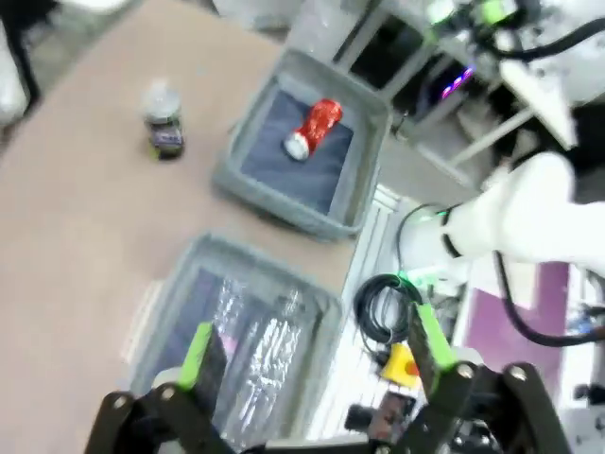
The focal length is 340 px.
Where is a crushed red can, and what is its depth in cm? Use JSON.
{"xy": [301, 144], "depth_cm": 52.9}
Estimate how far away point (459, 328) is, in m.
0.738
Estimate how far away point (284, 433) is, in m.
0.387
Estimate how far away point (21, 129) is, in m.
0.401
